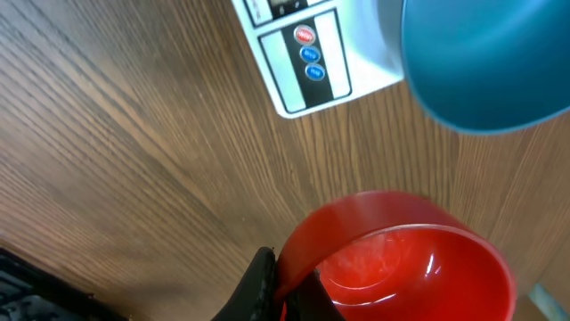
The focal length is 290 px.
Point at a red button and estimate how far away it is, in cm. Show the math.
Position in the image: (305, 36)
Edge pixels: (295, 30), (314, 40)
Size in the image = sqrt((314 - 295)^2 + (40 - 30)^2) = 21 px
Physical size: about 1.5 cm
Distance from the camera = focal length * physical size / size in the image = 290 * 1.5 / 21 = 20.7 cm
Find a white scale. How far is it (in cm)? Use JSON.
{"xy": [325, 41], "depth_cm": 20.3}
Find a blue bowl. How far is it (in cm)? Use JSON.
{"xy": [485, 47], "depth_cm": 20.1}
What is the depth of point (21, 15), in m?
0.176
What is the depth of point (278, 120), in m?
0.260
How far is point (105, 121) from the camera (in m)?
0.228
